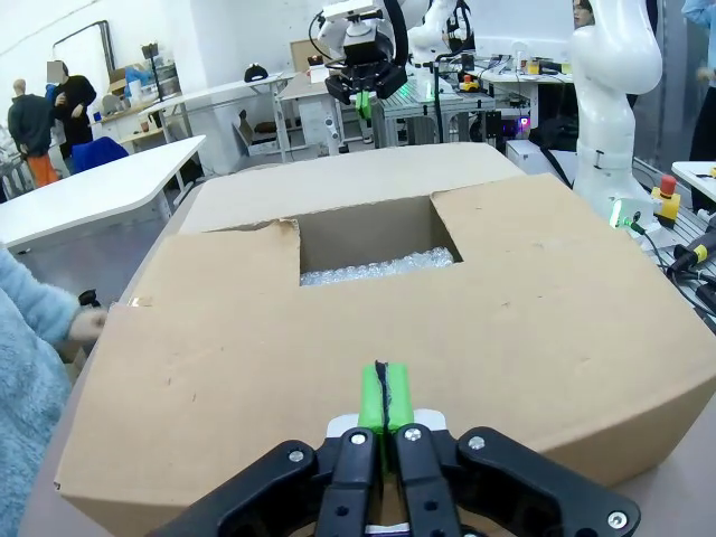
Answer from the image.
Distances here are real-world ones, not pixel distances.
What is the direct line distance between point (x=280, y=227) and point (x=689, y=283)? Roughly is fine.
0.67 metres.

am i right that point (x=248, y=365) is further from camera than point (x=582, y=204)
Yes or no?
No.

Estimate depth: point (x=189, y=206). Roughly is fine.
0.67 metres.

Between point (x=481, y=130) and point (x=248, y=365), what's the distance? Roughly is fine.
2.23 metres.

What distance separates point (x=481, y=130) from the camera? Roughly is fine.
2.11 metres.

